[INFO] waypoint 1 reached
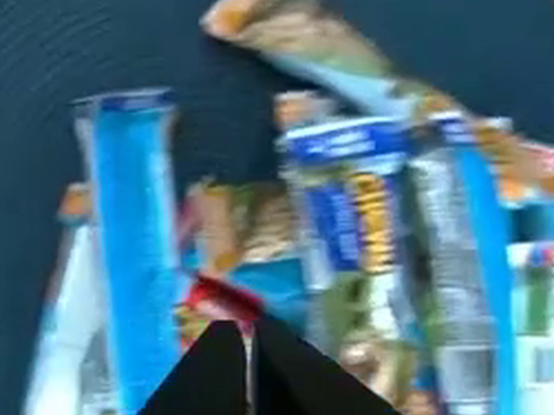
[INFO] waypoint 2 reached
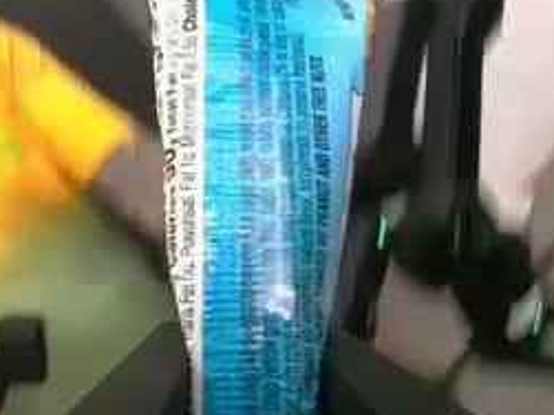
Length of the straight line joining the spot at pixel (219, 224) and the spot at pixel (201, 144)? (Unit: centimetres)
1.1 centimeters
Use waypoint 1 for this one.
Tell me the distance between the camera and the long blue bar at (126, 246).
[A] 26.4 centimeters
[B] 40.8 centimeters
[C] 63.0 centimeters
A
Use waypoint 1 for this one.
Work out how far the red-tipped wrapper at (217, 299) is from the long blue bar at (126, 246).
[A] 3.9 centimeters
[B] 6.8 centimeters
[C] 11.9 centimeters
A
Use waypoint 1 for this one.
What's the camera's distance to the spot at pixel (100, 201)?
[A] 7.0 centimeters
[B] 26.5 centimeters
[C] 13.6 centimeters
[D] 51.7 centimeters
B
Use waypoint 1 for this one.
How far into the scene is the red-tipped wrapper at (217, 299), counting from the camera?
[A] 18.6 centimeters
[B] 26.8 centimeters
B
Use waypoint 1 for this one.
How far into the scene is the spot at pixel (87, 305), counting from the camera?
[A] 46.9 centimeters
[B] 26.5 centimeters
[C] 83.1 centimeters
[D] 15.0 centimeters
B
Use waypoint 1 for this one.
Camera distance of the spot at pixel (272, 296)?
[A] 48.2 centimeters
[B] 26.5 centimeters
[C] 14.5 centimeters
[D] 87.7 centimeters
B
